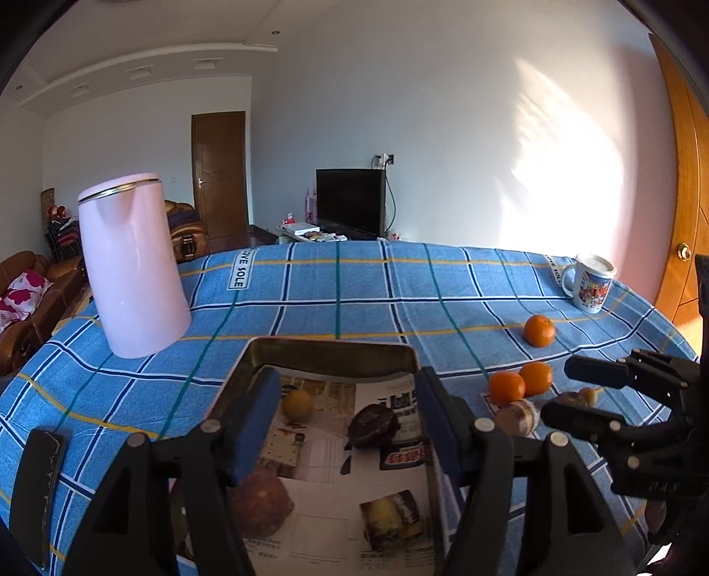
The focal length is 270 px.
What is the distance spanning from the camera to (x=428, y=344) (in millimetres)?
307

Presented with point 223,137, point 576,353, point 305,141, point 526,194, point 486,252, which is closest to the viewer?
point 576,353

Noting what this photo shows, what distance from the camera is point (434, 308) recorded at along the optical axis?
381mm

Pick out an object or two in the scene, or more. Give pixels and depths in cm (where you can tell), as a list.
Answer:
- dark purple fruit (373, 426): 17.5 cm
- reddish fruit (261, 504): 11.2 cm
- patterned mug (592, 282)
- yellow fruit (297, 404): 20.2 cm
- blue checked tablecloth (355, 293): 40.0 cm
- dark phone (38, 492)

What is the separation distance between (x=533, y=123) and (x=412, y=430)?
4.456ft

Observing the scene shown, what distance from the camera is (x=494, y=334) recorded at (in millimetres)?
323

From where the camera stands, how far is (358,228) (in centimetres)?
181.6

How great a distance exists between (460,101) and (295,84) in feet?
6.820

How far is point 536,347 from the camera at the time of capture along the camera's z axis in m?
0.293

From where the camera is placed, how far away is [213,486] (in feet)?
0.164

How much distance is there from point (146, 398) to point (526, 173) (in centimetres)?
145.2

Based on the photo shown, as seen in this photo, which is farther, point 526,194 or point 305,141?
point 305,141

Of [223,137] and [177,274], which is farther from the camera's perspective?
[223,137]

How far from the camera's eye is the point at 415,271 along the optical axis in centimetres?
42.9

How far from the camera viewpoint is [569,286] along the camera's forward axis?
0.426 meters

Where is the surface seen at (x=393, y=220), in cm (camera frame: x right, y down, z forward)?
(31.4, -55.9, 176.1)

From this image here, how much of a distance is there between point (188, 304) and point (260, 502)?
357 mm

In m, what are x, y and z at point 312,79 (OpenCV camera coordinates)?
(-0.338, -2.184, 1.953)
